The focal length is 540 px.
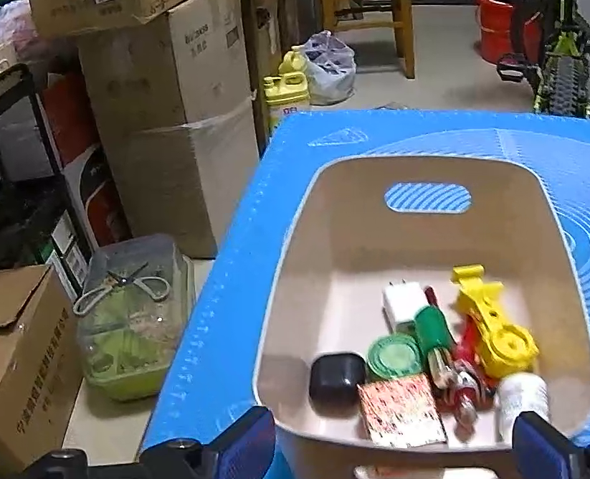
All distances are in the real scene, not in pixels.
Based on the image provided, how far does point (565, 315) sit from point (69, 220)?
1139 mm

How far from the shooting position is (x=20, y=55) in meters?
1.057

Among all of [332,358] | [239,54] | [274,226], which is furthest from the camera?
[239,54]

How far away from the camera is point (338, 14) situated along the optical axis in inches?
89.79

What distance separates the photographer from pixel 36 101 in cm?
103.1

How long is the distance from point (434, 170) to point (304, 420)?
255mm

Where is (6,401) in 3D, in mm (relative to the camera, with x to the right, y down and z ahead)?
(-512, 259, 802)

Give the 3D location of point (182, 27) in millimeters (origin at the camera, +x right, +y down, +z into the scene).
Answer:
(-248, -439, 1044)

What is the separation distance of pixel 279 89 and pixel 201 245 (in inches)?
25.73

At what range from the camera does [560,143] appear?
0.717 metres

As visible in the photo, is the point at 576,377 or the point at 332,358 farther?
the point at 332,358

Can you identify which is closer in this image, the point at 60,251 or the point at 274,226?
the point at 274,226

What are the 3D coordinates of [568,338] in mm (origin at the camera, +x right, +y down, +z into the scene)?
(184, 66, 326)

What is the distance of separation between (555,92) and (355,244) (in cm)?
58.9

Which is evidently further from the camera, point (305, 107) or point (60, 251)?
point (305, 107)

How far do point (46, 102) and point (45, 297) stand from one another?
0.418 meters

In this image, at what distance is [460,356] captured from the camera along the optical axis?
0.409 metres

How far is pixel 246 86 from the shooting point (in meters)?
1.420

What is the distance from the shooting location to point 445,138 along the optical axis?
0.760 meters

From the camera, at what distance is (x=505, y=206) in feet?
1.566

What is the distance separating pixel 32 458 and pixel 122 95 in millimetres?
756

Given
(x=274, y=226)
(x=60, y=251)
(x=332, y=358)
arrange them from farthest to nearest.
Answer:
(x=60, y=251) → (x=274, y=226) → (x=332, y=358)

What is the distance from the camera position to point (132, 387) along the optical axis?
99.1 centimetres
